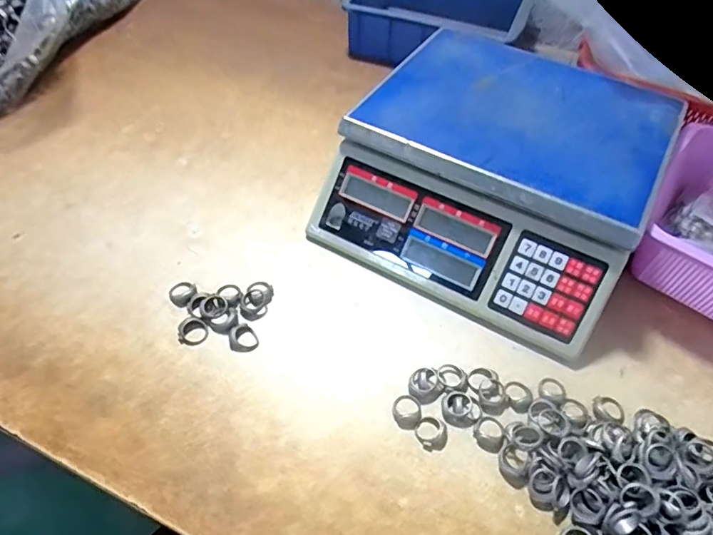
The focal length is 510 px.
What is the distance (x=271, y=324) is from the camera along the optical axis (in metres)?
0.460

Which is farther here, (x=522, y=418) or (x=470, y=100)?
(x=470, y=100)

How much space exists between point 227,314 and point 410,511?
0.223 m

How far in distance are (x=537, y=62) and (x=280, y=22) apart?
0.415 metres

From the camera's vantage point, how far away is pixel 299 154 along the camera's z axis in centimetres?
60.9

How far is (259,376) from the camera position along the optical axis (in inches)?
16.86

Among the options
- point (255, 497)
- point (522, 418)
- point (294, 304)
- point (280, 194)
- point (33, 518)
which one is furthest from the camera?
point (33, 518)

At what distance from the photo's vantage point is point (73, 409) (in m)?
0.402

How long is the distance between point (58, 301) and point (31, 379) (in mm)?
76

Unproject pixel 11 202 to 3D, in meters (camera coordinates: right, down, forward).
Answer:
(-0.368, -0.070, 0.547)

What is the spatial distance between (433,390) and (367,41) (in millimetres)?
514

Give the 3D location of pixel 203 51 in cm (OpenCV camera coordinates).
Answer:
(-21.6, -30.5, 72.3)

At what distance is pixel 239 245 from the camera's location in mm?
514

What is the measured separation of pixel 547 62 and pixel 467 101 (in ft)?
0.400

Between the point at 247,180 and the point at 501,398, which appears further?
the point at 247,180

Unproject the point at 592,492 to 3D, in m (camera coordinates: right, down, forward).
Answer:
(0.167, 0.159, 0.361)

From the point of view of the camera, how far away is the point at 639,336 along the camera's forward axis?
1.500ft

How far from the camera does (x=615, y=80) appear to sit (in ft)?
1.770

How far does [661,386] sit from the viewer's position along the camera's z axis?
0.431 meters

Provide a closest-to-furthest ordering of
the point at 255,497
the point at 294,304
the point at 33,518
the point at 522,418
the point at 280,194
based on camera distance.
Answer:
the point at 255,497
the point at 522,418
the point at 294,304
the point at 280,194
the point at 33,518

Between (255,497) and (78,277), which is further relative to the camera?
(78,277)

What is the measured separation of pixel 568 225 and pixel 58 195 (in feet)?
1.689

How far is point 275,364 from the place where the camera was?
1.427ft
